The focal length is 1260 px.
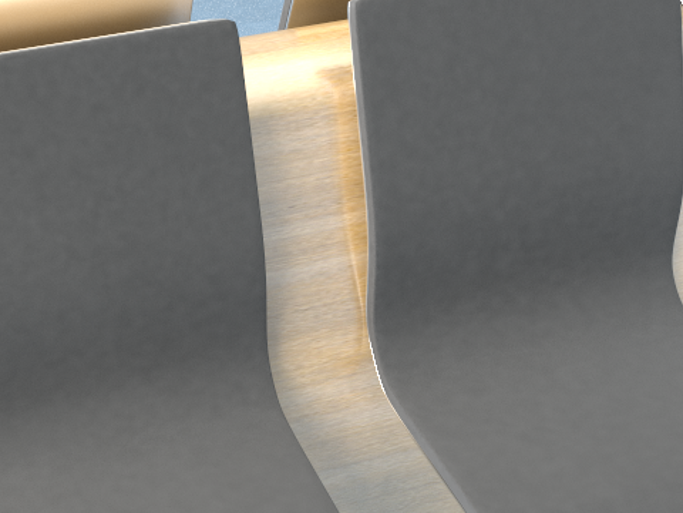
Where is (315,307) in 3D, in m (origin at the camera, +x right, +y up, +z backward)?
(-0.04, -0.07, -1.84)

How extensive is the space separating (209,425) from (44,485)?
9.5 inches

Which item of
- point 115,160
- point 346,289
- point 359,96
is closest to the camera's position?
point 115,160

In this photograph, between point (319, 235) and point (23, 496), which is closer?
point (23, 496)

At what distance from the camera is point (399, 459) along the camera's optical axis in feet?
6.46

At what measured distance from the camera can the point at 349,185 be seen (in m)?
1.80

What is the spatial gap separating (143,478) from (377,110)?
58cm

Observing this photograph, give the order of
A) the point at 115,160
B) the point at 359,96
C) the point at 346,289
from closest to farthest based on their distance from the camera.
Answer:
the point at 115,160 → the point at 359,96 → the point at 346,289

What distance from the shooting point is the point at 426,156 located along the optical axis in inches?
69.1

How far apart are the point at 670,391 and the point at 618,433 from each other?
0.13 meters

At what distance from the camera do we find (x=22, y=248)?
158 centimetres

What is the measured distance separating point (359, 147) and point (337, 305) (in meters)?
0.23

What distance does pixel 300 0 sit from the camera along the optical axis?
1.89 m

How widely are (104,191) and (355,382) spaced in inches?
20.3

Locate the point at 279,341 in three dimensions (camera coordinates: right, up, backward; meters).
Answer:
(-0.09, -0.12, -1.83)

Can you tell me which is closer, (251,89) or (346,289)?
(251,89)

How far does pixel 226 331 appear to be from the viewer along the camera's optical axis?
5.73ft

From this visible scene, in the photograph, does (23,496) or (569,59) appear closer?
(23,496)

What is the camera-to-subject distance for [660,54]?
1.85 metres

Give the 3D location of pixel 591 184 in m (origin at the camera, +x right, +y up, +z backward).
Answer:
(0.36, 0.10, -1.87)

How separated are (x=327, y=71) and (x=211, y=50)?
0.21m

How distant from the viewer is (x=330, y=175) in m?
1.79

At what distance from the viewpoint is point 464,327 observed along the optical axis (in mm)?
1893
